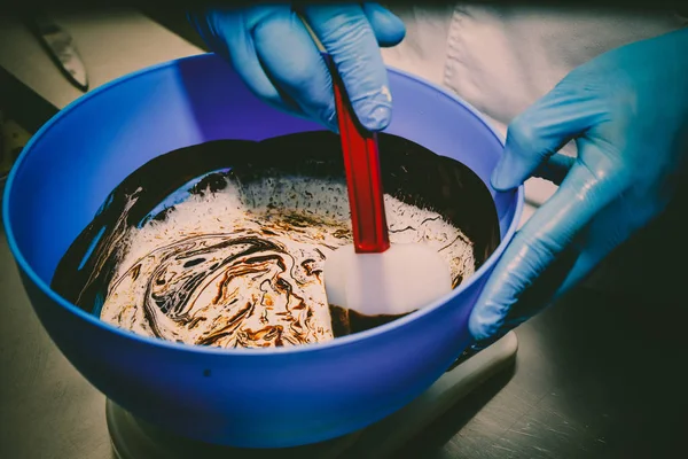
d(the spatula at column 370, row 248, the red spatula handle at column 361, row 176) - 0.047 metres
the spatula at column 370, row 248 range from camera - 0.423 metres
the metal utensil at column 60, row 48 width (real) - 0.023 metres
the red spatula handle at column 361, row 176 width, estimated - 0.018 metres
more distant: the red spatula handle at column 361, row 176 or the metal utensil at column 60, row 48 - the metal utensil
